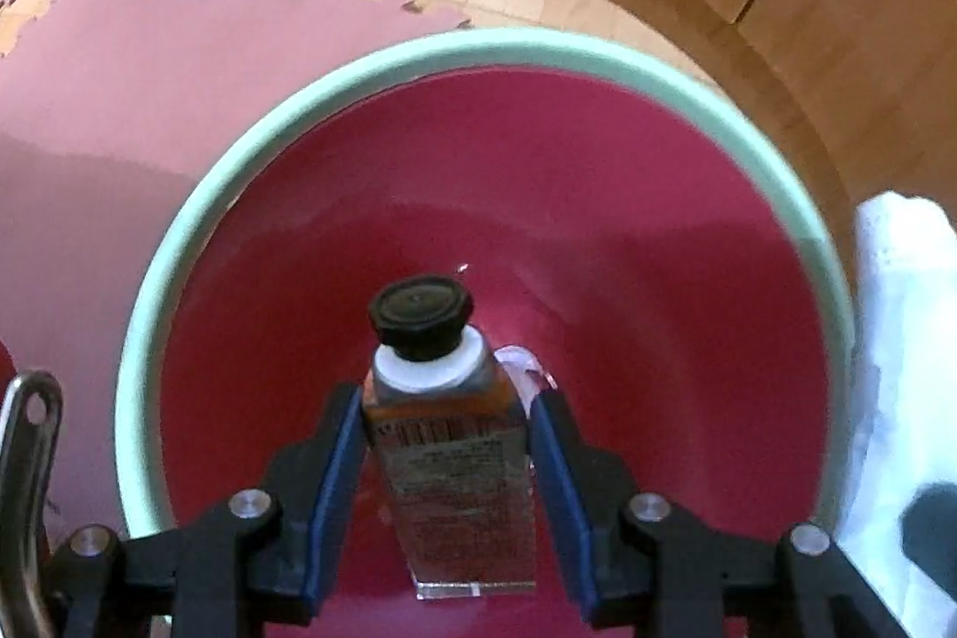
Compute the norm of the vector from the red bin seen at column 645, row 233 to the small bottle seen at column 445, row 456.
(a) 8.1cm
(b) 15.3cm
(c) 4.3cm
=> (b)
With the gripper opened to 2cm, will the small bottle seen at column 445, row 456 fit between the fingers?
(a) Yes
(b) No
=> (b)
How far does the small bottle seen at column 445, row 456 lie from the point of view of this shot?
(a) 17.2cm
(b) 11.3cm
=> (b)
